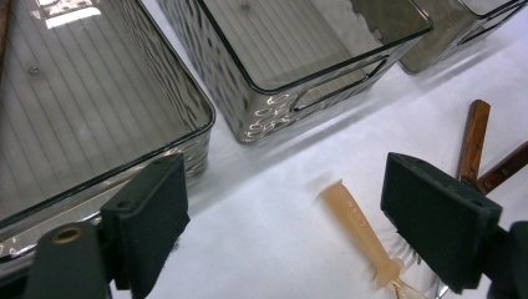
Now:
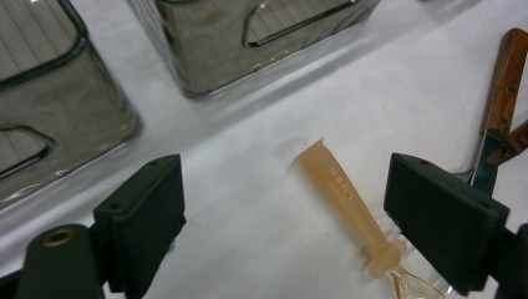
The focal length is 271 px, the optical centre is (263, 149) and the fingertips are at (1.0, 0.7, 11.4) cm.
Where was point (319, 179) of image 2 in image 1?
[338, 209]
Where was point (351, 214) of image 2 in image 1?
[363, 237]
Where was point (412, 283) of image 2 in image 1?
[409, 293]
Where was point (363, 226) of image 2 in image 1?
[371, 246]
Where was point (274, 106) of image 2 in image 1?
[303, 152]
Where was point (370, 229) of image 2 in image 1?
[377, 249]
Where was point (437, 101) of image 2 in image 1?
[424, 152]
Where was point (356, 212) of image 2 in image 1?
[367, 235]
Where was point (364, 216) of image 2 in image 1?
[372, 239]
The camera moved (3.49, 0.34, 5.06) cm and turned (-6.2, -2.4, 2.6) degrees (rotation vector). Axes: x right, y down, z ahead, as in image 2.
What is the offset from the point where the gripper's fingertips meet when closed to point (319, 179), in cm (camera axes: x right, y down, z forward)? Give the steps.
In image 1: (338, 209)
Lens distortion: small
Without the rotation = (338, 209) rotated by (6.2, 2.4, -2.6) degrees = (351, 176)
Disparity in x = 351 − 319 = 32 px
Pixels from centre = 351 − 263 = 88 px
Depth = (focal length × move right − pixels from centre × move ahead) ÷ disparity = (271 × 3.49 − 88 × 5.06) ÷ 32 = (945.79 − 445.28) ÷ 32 = 500.51 ÷ 32 = 15.6 cm
Right of the camera = (x − centre x) × depth ÷ focal length = (319 − 263) × 15.6 ÷ 271 = 3.2 cm
Down from the camera = (y − centre y) × depth ÷ focal length = (179 − 149) × 15.6 ÷ 271 = 1.7 cm
From the fingertips = (right, down, depth) − fingertips = (3.2, 1.7, 15.6) − (1.0, 0.7, 11.4) = (2.2, 1.0, 4.2) cm
Between the fingers? no
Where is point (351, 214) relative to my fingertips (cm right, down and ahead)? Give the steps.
In image 1: (363, 237)
Lens distortion: small
Without the rotation = (363, 237) rotated by (6.2, 2.4, -2.6) degrees = (376, 202)
Disparity in x = 376 − 351 = 25 px
Pixels from centre = 376 − 263 = 113 px
Depth = (focal length × move right − pixels from centre × move ahead) ÷ disparity = (271 × 3.49 − 113 × 5.06) ÷ 25 = (945.79 − 571.78) ÷ 25 = 374.01 ÷ 25 = 15.0 cm
Right of the camera = (x − centre x) × depth ÷ focal length = (351 − 263) × 15.0 ÷ 271 = 4.9 cm
Down from the camera = (y − centre y) × depth ÷ focal length = (214 − 149) × 15.0 ÷ 271 = 3.6 cm
From the fingertips = (right, down, depth) − fingertips = (4.9, 3.6, 15.0) − (1.0, 0.7, 11.4) = (3.9, 2.9, 3.6) cm
Between the fingers? no
